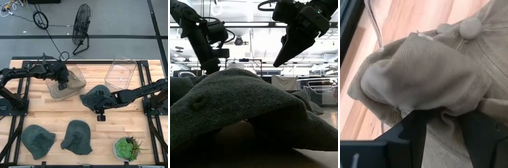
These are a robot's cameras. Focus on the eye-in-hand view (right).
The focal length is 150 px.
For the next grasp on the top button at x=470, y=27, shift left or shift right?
I'd say right.
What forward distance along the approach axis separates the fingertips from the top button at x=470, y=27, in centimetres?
Looks like 2.5 centimetres.
